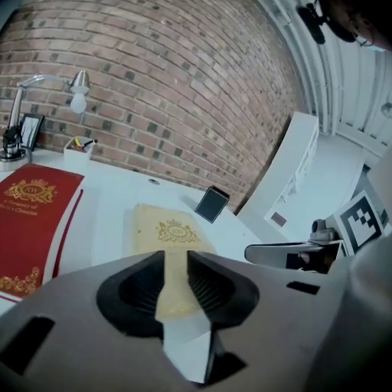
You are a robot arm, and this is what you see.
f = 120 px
How far would I have to move to get from the tan book located at (169, 232) to the point at (118, 179) in a straight line in centimetres? -> The tan book located at (169, 232) and the point at (118, 179) sit about 31.1 cm from each other.
How much extra distance from the camera does the point at (118, 179) have compared with the point at (140, 249) in centimetres? -> The point at (118, 179) is farther from the camera than the point at (140, 249) by 21.1 cm.
Is the tan book located at (169, 232) nearer the camera than the point at (173, 105), or is it the reverse? -> Depth-wise, of the tan book located at (169, 232) and the point at (173, 105), the nearer is the tan book located at (169, 232).
Please report the distance between the lens and the point at (168, 118). Answer in centimetres. -> The distance from the camera to the point at (168, 118) comes out to 46.8 cm.
